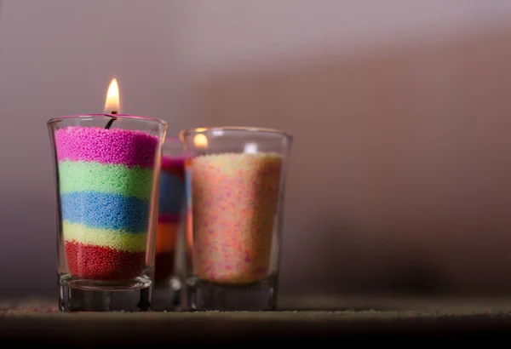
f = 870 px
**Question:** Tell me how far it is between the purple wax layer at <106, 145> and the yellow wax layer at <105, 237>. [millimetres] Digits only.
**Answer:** 36

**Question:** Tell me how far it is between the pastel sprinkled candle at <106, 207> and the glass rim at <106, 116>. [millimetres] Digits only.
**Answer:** 36

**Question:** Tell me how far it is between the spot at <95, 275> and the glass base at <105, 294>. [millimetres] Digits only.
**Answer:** 10

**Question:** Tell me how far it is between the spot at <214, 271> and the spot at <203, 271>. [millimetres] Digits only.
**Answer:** 6

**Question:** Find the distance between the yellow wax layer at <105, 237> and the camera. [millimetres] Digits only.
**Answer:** 345

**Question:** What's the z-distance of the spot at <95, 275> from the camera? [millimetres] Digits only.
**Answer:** 343

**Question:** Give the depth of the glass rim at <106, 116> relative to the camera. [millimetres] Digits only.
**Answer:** 347

